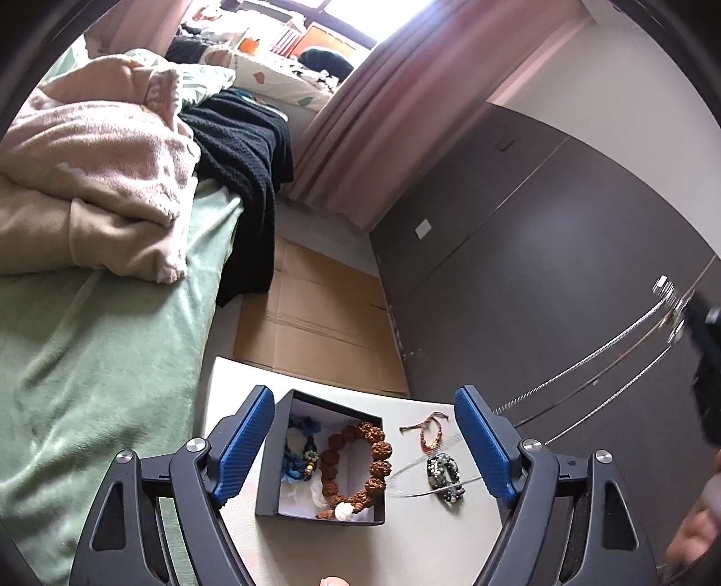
Prompt: Which of the black knit throw at [244, 158] and the dark wardrobe at [541, 226] is the camera farther from?
Response: The dark wardrobe.

Prompt: Okay, the white table at [419, 541] versus the dark open box at [271, 473]: which one's closer to the camera?
Response: The dark open box.

Prompt: Please report the distance between the lens and pixel [292, 141]. Give it in centimeters.
Response: 120.8 cm.

Prompt: Let me know the depth of pixel [398, 301]. Give it in centimeters.
Response: 132.4 cm.

